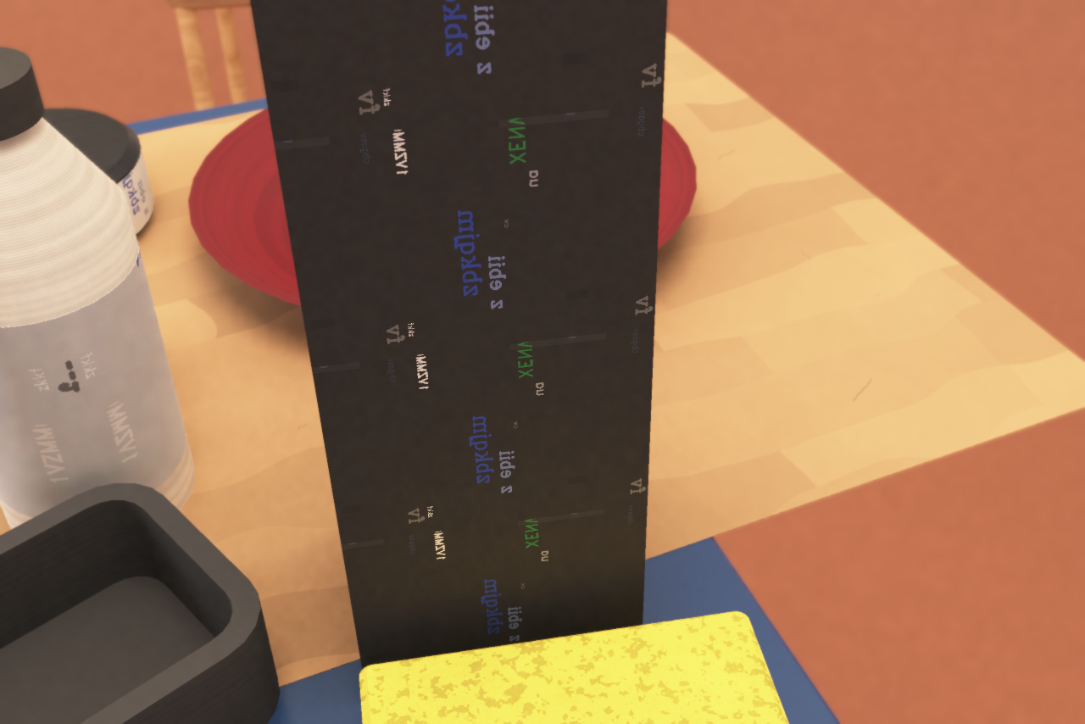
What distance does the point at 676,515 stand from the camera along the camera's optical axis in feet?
1.309

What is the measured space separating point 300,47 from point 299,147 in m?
0.020

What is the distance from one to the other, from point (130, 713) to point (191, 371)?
0.178 meters

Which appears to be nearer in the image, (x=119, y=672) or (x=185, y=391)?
(x=119, y=672)

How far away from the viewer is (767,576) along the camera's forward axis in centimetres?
152.8

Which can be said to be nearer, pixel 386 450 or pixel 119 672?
pixel 386 450

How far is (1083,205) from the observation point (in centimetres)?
216.0

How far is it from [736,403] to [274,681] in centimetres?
18.2

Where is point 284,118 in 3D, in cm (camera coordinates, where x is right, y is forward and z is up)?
(-4.8, 23.9, 4.5)

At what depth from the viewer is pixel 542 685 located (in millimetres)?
309

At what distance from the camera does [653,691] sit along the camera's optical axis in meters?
0.306

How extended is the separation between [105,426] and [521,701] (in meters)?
0.148

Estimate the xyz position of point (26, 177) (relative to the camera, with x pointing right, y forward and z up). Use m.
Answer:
(-0.131, 0.329, 0.047)

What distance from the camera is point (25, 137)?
1.083ft

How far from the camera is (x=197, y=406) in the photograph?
44.5cm

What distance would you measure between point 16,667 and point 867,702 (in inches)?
46.27

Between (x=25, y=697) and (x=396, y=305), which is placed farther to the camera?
(x=25, y=697)

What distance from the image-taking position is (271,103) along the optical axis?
0.236m

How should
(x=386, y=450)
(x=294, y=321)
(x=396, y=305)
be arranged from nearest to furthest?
(x=396, y=305), (x=386, y=450), (x=294, y=321)

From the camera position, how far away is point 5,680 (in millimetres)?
351

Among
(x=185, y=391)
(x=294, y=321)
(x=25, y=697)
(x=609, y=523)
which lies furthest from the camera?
(x=294, y=321)

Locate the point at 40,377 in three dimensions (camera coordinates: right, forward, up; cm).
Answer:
(-13.5, 34.9, -0.4)

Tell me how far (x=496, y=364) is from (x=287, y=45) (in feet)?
0.278
